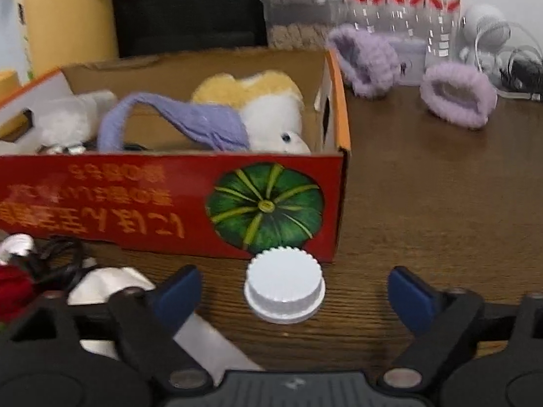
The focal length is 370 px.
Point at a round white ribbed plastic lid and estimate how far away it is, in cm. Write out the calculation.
Position in the image: (285, 287)
Edge pixels: (244, 283), (325, 287)
Apparent size = √((325 - 244)² + (287 - 283)²) = 81 px
Actual size ≈ 3.9 cm
Distance = focal length × actual size / apparent size = 370 × 3.9 / 81 = 17.8 cm
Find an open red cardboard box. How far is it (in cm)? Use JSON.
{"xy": [139, 194], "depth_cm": 17.8}
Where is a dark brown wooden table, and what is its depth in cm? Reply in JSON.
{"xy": [468, 184], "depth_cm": 27.3}
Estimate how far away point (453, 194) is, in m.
0.26
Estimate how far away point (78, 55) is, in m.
0.41
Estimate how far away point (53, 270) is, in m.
0.17
